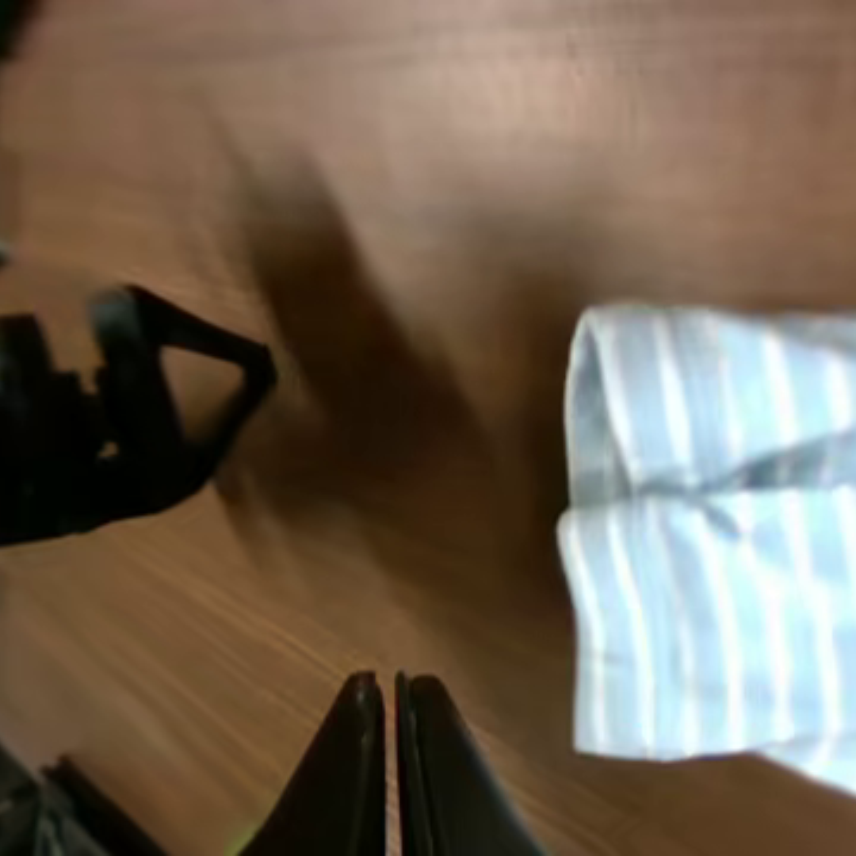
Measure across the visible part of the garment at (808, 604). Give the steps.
Physical size ≈ 10.7 cm
Edges: (799, 771), (824, 315)
Size in the image = √((824 - 799)² + (771 - 315)²) = 457 px
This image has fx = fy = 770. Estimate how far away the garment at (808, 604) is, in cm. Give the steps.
Depth = focal length × physical size / size in the image = 770 × 10.7 / 457 = 18.0 cm
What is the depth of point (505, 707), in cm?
27.7
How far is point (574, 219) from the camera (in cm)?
22.0
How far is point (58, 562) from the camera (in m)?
0.479
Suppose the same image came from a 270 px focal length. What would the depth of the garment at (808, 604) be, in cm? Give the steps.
Depth = focal length × physical size / size in the image = 270 × 10.7 / 457 = 6.3 cm
